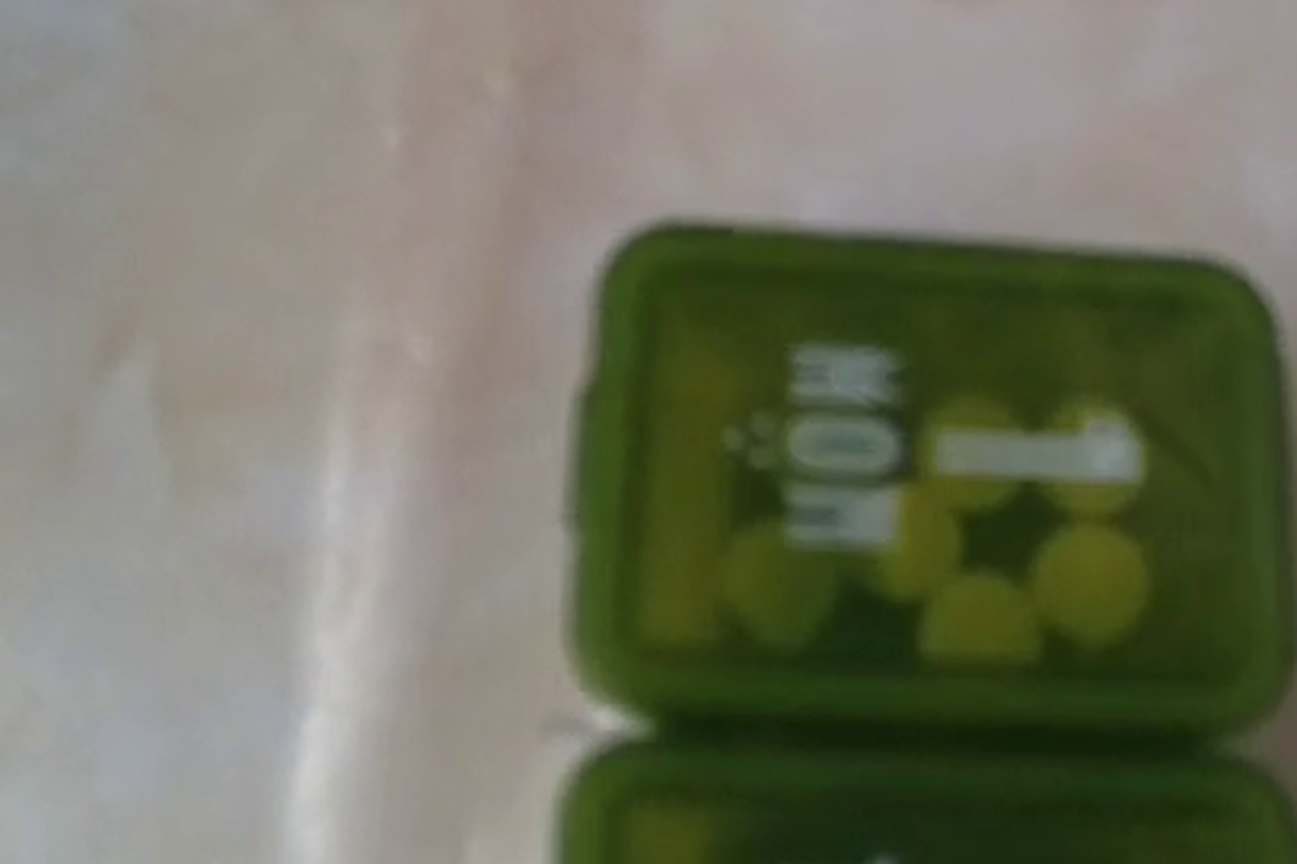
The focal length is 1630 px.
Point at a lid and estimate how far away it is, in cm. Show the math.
Position in the image: (938, 486)
Edges: (582, 468), (1286, 494)
Size in pixels = sqrt((1286 - 582)^2 + (494 - 468)^2) = 704 px
True size ≈ 4.0 cm
Depth = focal length * true size / size in pixels = 1630 * 4.0 / 704 = 9.3 cm
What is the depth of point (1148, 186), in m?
0.124
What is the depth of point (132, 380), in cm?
11.4
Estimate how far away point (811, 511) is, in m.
0.088
